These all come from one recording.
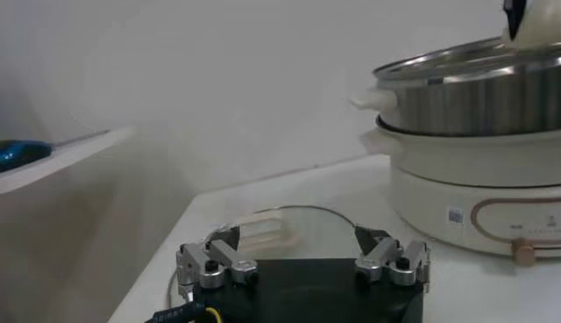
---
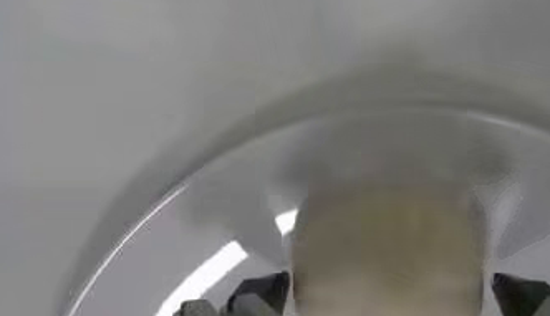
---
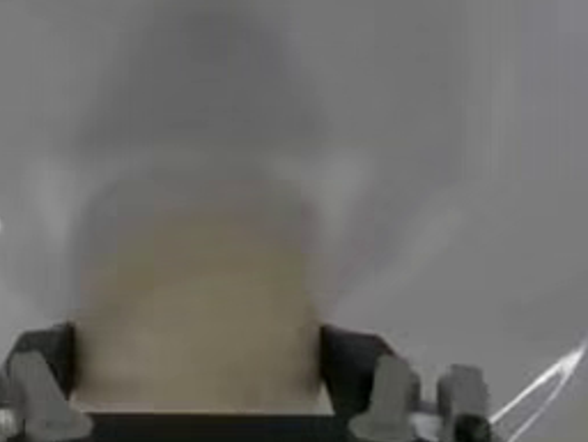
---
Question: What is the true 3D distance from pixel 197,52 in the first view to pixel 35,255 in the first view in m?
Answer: About 0.743 m.

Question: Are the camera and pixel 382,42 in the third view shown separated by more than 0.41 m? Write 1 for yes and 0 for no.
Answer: 0

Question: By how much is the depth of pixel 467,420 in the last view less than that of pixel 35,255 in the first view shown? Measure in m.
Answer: 0.644 m.

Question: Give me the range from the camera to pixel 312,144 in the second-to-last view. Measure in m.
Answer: About 0.228 m.

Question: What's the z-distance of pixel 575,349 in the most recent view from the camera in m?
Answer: About 0.284 m.

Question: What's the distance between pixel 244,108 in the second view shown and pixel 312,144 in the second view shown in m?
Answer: About 0.044 m.

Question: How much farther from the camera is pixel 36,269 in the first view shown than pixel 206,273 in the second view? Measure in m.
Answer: 0.586 m.

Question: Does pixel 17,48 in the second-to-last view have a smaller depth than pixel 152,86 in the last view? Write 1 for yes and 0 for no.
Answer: 0

